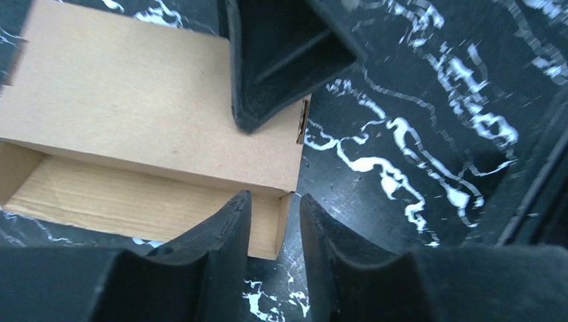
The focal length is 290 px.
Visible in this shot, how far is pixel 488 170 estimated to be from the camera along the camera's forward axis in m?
0.253

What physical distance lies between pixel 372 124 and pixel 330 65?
11.8 centimetres

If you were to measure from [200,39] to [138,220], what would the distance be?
13.5 cm

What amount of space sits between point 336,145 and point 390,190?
58 millimetres

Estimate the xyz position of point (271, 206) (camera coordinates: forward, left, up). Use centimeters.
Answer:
(21.5, 0.5, -3.2)

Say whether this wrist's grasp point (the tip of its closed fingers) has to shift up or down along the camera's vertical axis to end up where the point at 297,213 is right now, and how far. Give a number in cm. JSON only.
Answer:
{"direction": "down", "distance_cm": 2.1}

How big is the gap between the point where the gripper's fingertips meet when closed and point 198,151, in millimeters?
56

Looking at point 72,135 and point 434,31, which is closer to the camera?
point 72,135

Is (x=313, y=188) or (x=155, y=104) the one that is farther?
(x=313, y=188)

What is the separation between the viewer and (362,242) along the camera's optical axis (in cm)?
8.3

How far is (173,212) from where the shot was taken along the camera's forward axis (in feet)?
0.704

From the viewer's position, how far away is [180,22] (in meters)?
0.241

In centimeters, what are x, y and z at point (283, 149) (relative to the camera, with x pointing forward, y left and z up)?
(17.9, -0.3, 0.9)

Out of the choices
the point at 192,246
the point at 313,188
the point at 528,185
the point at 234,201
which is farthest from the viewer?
the point at 528,185

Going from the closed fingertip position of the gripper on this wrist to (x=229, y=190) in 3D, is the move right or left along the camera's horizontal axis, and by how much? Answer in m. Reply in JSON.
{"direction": "left", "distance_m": 0.034}

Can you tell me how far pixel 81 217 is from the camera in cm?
20.5

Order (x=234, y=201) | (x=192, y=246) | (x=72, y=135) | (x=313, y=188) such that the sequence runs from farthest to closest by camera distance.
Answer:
(x=313, y=188)
(x=72, y=135)
(x=234, y=201)
(x=192, y=246)

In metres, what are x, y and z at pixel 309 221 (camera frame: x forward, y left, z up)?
(0.113, -0.012, -0.022)

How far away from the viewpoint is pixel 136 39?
18.1 cm

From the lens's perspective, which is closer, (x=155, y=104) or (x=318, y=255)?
(x=318, y=255)

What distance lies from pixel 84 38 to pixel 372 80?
21.7 cm

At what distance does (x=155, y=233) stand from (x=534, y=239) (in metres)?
0.312

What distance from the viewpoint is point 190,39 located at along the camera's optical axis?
0.185 m

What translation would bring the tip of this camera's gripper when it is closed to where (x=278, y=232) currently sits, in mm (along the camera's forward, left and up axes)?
(59, -3, -32)

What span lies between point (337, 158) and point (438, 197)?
0.093 meters

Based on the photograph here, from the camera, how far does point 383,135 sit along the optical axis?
24.6 cm

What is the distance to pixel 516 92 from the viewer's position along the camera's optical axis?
271mm
